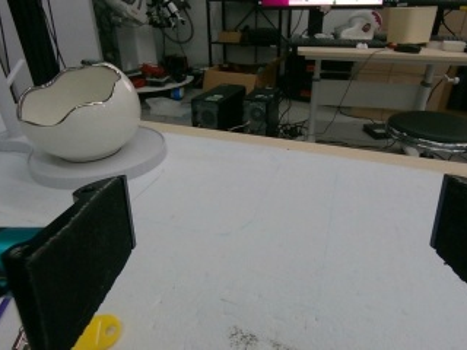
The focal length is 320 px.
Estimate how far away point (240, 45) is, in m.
3.090
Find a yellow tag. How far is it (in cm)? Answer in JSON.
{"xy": [105, 333], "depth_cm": 19.7}
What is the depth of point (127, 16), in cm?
263.9
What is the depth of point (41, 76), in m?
1.354
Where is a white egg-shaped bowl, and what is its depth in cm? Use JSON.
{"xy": [79, 113], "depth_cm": 32.6}
